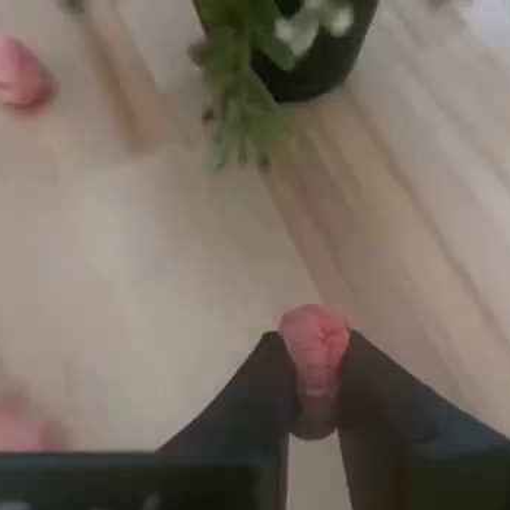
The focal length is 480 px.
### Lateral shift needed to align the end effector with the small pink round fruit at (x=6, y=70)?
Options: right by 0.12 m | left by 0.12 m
left by 0.12 m

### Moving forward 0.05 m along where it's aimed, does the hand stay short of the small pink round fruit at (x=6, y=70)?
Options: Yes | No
Yes

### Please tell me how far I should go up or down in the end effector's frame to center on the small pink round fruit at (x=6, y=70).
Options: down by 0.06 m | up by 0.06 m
up by 0.06 m

